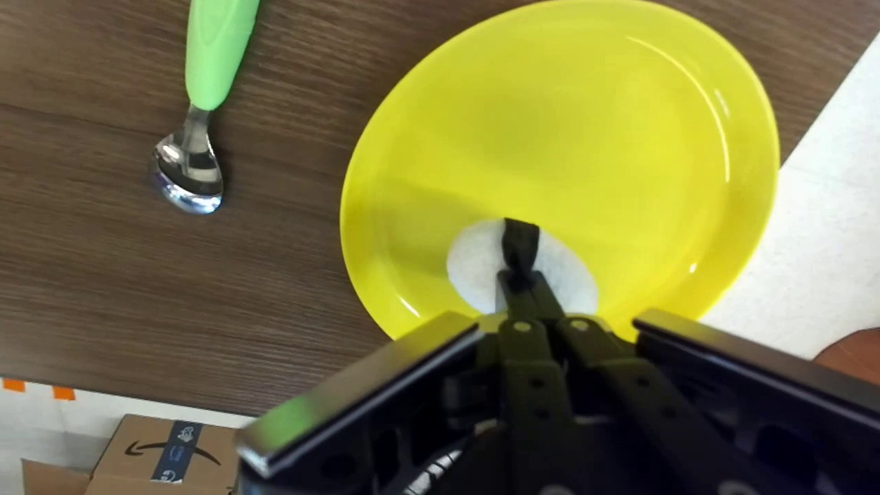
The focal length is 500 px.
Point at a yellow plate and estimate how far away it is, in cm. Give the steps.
Pixel: (579, 122)
Endpoints: (349, 168), (777, 169)
Span in the image = sqrt((777 - 349)^2 + (169 - 168)^2) = 428 px
Actual span: about 17.4 cm
Distance from the camera = focal length * actual span / span in the image = 500 * 17.4 / 428 = 20.3 cm
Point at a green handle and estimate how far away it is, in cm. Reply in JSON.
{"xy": [212, 83], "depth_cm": 18.1}
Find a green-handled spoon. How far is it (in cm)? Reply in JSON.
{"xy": [184, 169], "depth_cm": 20.7}
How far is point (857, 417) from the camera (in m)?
0.088
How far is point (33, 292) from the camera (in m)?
0.242
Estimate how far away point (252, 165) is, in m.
0.215
